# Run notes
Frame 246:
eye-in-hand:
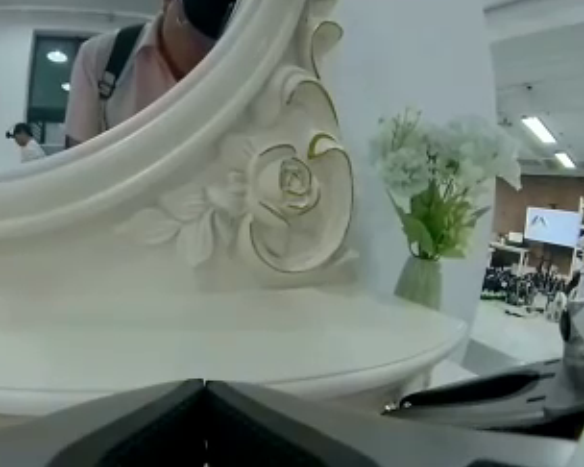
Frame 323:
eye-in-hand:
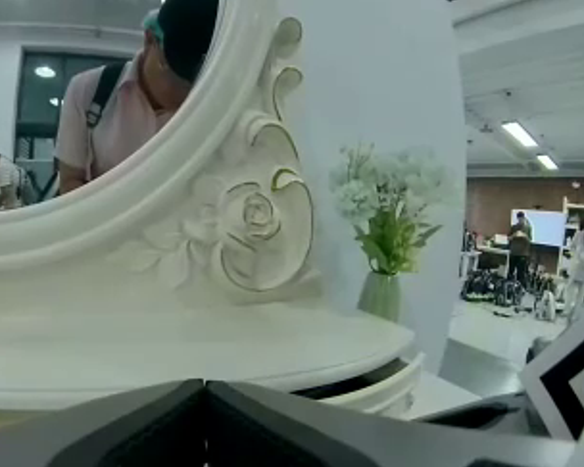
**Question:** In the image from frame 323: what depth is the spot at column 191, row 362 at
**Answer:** about 173 millimeters

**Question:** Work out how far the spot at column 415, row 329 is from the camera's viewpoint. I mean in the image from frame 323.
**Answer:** about 643 millimeters

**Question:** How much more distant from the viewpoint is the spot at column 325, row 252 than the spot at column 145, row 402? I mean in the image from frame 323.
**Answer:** about 371 millimeters

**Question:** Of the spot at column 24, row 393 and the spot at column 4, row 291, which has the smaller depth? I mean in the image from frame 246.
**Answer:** the spot at column 24, row 393

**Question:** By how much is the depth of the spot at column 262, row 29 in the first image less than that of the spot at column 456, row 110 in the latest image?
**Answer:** 473 millimeters

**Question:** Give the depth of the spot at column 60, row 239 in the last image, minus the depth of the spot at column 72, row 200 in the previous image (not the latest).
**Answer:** 27 millimeters

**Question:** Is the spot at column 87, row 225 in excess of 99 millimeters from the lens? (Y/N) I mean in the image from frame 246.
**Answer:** Y

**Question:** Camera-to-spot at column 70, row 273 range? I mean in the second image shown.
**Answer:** about 200 millimeters

